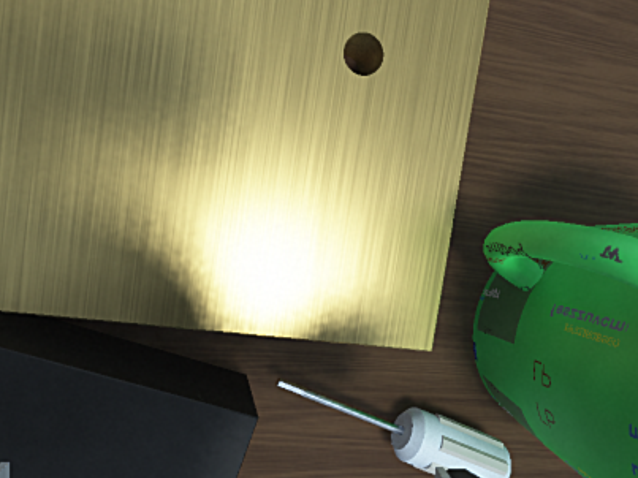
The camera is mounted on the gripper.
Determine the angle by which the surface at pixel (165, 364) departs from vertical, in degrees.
0 deg

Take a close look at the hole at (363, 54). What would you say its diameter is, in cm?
1.3 cm

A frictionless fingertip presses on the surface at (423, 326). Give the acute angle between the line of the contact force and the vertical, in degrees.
0 deg

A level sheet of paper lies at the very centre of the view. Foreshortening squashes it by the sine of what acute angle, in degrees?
75 deg

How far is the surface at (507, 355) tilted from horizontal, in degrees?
84 deg

